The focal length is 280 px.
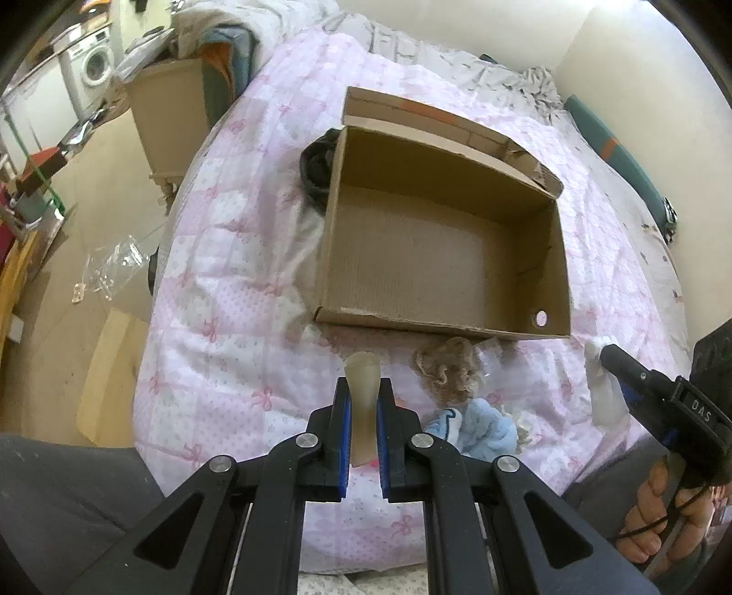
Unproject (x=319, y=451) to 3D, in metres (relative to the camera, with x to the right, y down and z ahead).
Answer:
(-0.013, 0.042, 0.076)

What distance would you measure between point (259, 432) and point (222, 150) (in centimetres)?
39.2

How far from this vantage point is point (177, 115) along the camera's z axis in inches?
20.67

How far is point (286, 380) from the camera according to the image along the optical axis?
0.832ft

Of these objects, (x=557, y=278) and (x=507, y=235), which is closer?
(x=557, y=278)

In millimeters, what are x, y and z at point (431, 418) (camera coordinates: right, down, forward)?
(72, 113, 278)

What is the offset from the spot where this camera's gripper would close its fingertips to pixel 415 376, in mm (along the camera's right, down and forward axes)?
(55, 34, 159)

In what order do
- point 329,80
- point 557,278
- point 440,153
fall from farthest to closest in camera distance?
point 329,80 → point 557,278 → point 440,153

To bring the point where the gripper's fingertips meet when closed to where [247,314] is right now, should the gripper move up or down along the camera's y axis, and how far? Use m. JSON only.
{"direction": "up", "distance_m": 0.032}

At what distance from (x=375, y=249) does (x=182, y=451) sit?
11.97 inches

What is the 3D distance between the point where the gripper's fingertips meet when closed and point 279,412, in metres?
0.146

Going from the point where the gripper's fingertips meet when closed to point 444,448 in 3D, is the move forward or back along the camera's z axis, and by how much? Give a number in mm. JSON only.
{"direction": "back", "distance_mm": 56}

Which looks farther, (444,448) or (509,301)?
(509,301)

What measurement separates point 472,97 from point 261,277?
0.894m

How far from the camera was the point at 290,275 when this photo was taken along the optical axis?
30.7 cm

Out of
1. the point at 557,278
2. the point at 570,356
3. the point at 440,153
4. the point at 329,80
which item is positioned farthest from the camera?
the point at 329,80

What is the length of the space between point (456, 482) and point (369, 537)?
22.1 centimetres

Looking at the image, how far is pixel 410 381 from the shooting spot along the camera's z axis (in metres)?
0.286

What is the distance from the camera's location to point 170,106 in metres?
0.492

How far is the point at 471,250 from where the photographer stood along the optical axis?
0.362 meters

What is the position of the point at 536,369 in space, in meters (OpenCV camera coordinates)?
(0.228, 0.076, 0.316)

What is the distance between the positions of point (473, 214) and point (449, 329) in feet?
0.713

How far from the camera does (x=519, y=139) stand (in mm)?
631

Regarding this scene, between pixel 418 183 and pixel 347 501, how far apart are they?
0.354 meters

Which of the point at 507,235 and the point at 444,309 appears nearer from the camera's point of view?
the point at 444,309

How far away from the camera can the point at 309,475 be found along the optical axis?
0.224 feet

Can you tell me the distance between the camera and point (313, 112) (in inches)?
16.34
